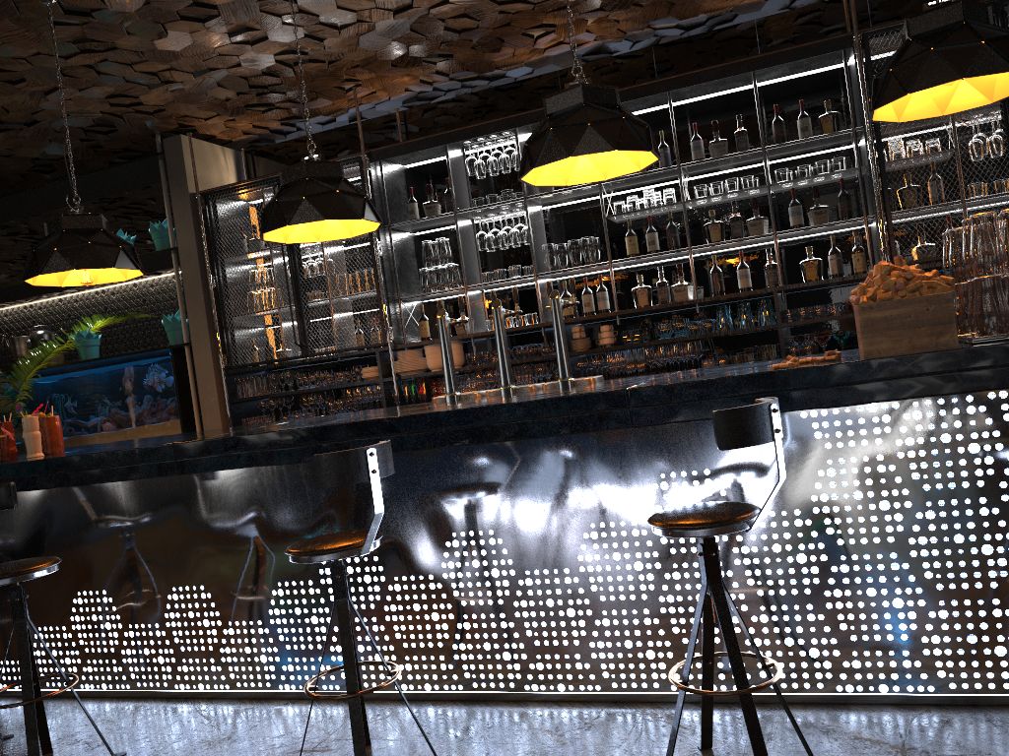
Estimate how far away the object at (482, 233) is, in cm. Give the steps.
Opposite edges: (480, 219), (482, 251)
Actual size ≈ 24.5 cm
Size in pixels = √((482 - 480)² + (251 - 219)²) = 32 px
Focal length ≈ 870 px
Distance from the camera = focal length × actual size / size in pixels = 870 × 24.5 / 32 = 666.1 cm
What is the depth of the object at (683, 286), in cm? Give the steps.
Opposite edges: (678, 264), (686, 302)
Actual size ≈ 27.4 cm
Size in pixels = √((686 - 678)² + (302 - 264)²) = 39 px
Distance from the camera = focal length × actual size / size in pixels = 870 × 27.4 / 39 = 611.2 cm
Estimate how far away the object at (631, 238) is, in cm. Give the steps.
Opposite edges: (628, 219), (633, 256)
Actual size ≈ 27.2 cm
Size in pixels = √((633 - 628)² + (256 - 219)²) = 37 px
Distance from the camera = focal length × actual size / size in pixels = 870 × 27.2 / 37 = 639.6 cm
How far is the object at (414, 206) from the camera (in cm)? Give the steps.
Opposite edges: (410, 187), (415, 221)
Actual size ≈ 27.2 cm
Size in pixels = √((415 - 410)² + (221 - 187)²) = 34 px
Distance from the camera = focal length × actual size / size in pixels = 870 × 27.2 / 34 = 696.0 cm
